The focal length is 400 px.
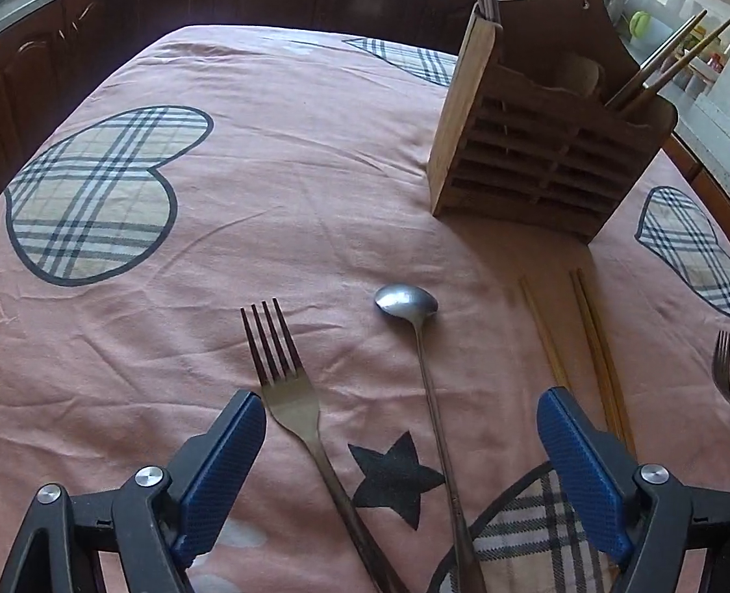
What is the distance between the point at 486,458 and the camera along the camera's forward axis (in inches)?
6.94

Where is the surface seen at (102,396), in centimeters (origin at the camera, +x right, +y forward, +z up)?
(-12.8, 16.1, -4.9)

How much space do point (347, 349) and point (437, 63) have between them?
0.435 metres

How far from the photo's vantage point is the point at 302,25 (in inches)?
43.48

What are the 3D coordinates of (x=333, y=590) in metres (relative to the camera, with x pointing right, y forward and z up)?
(-0.016, 0.134, -0.121)

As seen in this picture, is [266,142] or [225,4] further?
[225,4]

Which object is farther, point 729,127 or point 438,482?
point 729,127

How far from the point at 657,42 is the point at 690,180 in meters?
0.853

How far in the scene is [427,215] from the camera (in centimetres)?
27.3

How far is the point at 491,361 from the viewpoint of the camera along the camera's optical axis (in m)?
0.210

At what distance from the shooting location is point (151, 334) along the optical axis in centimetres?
18.6

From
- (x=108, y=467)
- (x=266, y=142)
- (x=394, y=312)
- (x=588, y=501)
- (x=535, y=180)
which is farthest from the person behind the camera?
(x=266, y=142)

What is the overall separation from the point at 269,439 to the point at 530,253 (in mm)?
209

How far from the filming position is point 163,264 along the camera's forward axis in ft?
0.695

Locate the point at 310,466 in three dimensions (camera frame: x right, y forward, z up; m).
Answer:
(-0.025, 0.164, -0.074)

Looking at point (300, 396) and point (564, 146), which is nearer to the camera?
point (300, 396)

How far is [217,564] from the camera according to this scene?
0.432 feet

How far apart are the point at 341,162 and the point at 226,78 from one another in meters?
0.188

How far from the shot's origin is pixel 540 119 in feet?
0.676

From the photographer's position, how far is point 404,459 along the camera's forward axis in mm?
172

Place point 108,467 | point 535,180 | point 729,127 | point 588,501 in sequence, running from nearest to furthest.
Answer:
point 588,501
point 108,467
point 535,180
point 729,127

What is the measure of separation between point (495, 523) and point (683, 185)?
524 millimetres

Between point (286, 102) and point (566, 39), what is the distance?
24.6cm
